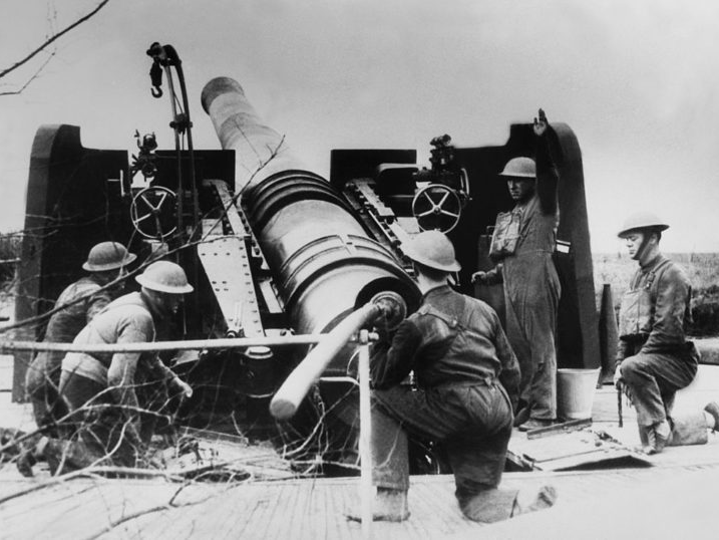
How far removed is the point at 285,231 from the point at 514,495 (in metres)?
2.83

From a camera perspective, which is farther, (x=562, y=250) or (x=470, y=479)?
(x=562, y=250)

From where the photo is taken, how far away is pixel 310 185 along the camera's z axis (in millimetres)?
6583

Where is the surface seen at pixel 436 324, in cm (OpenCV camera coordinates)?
(31, 22, 382)

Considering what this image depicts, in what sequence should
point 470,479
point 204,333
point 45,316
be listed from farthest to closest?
point 204,333 → point 470,479 → point 45,316

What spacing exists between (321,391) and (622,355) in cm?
192

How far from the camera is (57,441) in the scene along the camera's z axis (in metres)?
4.13

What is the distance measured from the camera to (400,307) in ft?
13.4

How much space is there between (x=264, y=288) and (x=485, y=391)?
2.43m

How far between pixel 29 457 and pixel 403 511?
5.00 feet

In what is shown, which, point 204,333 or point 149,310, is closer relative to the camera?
point 149,310

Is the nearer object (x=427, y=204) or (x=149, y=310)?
(x=149, y=310)

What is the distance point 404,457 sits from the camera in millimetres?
3726

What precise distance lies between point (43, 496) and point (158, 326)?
50.7 inches

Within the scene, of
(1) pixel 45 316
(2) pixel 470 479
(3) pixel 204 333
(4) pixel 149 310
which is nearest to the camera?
(1) pixel 45 316

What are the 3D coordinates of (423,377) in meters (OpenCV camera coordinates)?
(0.26, 0.44, 3.82)

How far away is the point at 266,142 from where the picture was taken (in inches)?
279

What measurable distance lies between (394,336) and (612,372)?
4.00 meters

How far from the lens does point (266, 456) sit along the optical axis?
10.2 ft

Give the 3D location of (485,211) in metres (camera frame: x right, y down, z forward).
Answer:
(0.93, -0.43, 6.94)

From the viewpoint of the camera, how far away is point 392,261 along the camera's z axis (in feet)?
18.8

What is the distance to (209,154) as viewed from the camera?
277 inches

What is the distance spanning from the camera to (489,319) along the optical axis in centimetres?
396
